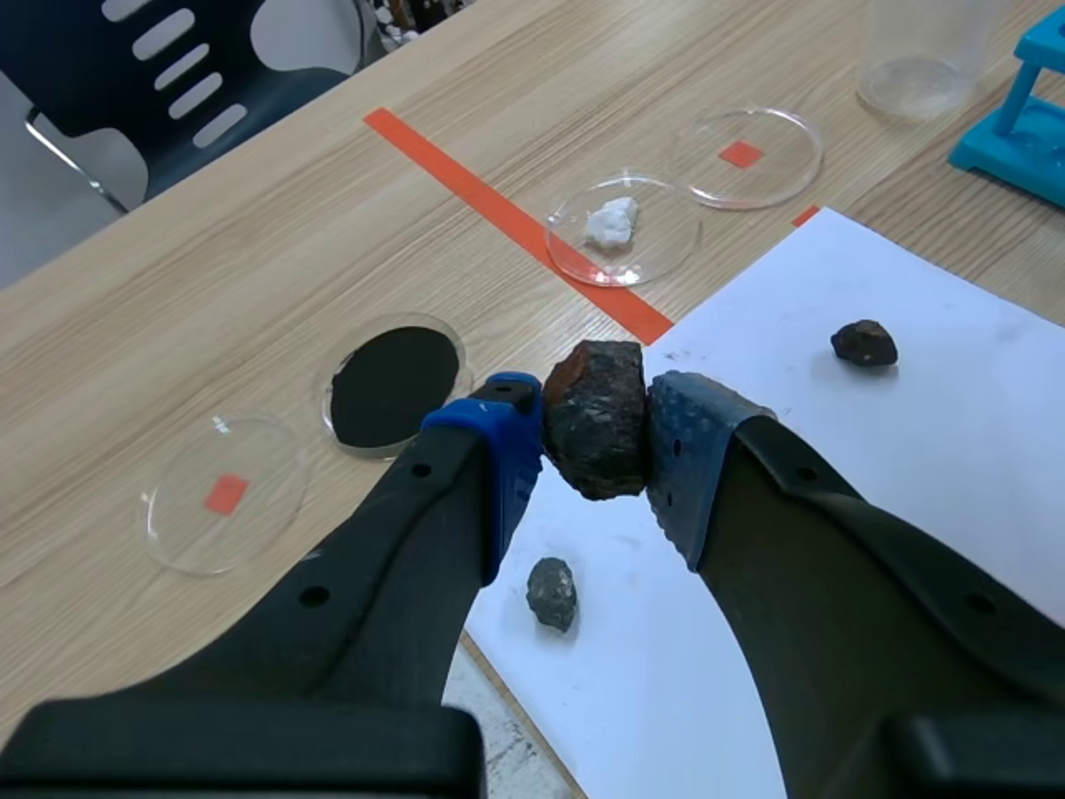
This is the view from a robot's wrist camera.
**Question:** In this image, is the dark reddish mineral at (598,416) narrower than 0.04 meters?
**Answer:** yes

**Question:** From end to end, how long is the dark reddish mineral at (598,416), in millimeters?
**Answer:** roughly 36 millimeters

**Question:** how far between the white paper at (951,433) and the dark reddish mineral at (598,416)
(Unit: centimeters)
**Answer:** roughly 22.6 centimeters

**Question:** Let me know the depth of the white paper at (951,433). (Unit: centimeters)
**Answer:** roughly 28.8 centimeters

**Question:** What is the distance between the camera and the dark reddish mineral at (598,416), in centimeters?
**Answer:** roughly 14.0 centimeters

